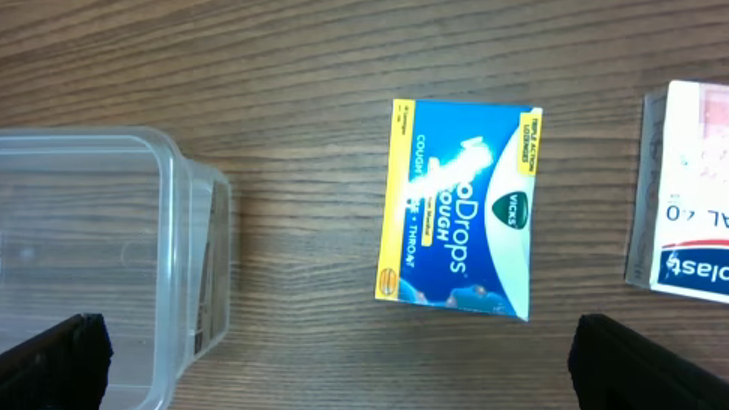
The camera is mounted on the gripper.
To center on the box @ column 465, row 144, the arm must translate right.
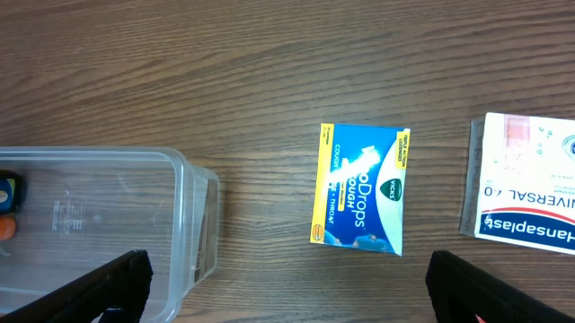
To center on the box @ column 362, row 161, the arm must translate right.
